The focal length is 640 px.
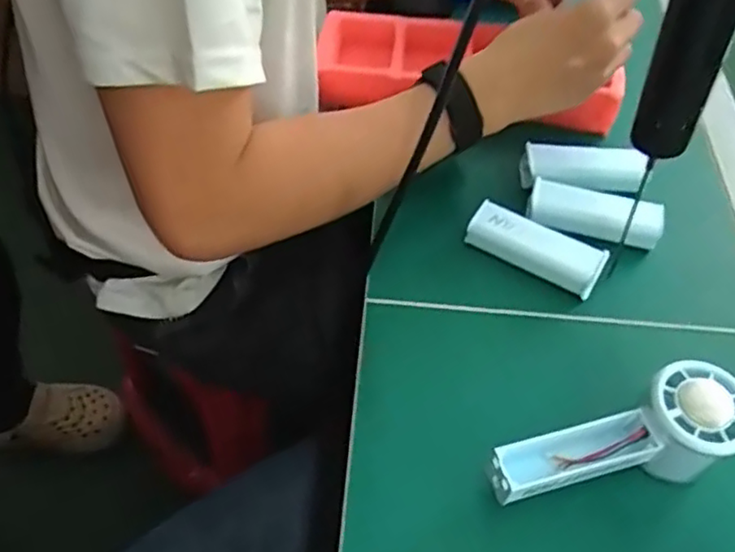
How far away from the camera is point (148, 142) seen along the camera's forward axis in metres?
0.37

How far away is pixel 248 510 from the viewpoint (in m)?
0.53

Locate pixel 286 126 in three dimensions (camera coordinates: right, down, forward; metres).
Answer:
(-0.054, -0.099, 0.424)

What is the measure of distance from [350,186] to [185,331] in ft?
0.81

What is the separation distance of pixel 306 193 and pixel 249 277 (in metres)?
0.17

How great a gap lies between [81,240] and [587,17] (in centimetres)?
45.5

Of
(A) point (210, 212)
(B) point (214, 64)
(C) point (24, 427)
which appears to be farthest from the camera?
(C) point (24, 427)

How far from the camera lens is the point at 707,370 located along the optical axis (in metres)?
0.38

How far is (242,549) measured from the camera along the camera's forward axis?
1.614 feet

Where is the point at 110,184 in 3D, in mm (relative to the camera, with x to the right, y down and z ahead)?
(-212, -75, 525)

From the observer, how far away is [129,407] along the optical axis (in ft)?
3.78

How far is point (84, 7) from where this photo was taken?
0.34 meters

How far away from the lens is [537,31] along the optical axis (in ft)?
1.53

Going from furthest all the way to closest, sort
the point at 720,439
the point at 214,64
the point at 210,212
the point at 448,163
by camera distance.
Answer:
the point at 448,163 → the point at 210,212 → the point at 720,439 → the point at 214,64

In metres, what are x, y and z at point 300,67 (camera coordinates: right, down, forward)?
(-0.049, -0.152, 0.468)

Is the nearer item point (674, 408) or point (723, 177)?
point (674, 408)

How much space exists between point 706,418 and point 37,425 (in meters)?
1.09

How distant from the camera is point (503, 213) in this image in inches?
19.27

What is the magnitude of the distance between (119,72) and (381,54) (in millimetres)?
330

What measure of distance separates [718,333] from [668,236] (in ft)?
0.28

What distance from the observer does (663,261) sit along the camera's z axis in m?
0.50

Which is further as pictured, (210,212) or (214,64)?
(210,212)
